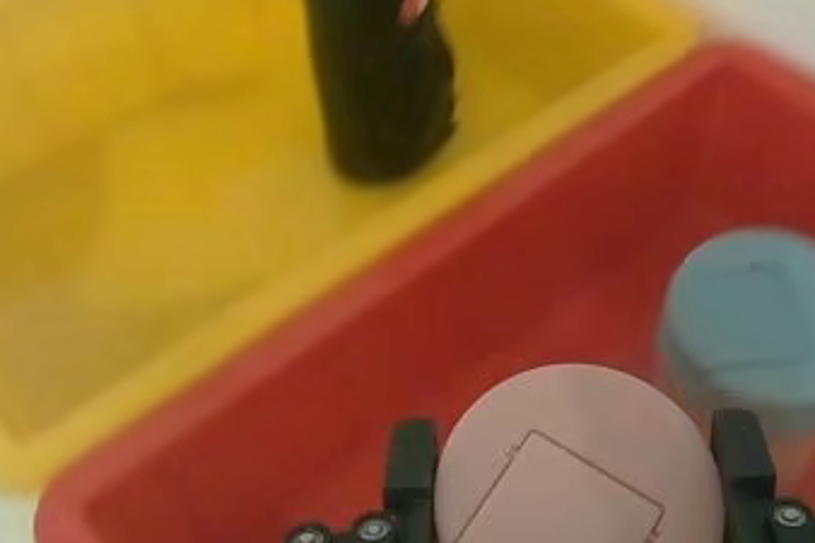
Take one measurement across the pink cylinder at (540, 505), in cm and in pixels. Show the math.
Actual span ≈ 4.7 cm
Edges: (435, 505), (722, 505)
Apparent span = 722 - 435 = 287 px
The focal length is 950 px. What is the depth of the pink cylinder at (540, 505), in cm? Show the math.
Distance from the camera = focal length × actual span / apparent span = 950 × 4.7 / 287 = 15.6 cm
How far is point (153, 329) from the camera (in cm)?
37.2
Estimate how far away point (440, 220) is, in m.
0.317
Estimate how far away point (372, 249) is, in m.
0.309
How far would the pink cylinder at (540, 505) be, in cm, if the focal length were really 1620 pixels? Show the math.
Distance from the camera = focal length × actual span / apparent span = 1620 × 4.7 / 287 = 26.5 cm
